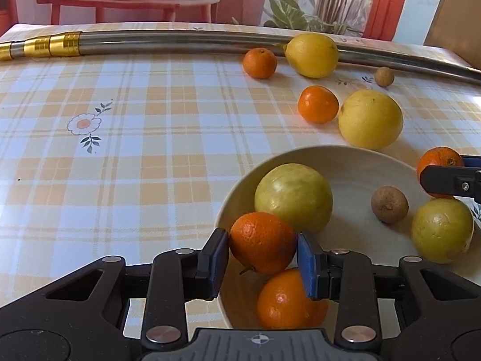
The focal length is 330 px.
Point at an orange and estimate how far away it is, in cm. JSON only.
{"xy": [263, 241], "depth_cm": 14.0}
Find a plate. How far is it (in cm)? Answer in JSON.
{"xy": [354, 173], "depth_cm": 25.3}
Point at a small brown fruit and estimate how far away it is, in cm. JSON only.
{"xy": [389, 203], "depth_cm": 22.3}
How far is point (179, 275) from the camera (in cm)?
8.7
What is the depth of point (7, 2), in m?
0.59
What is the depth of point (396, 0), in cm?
78.6
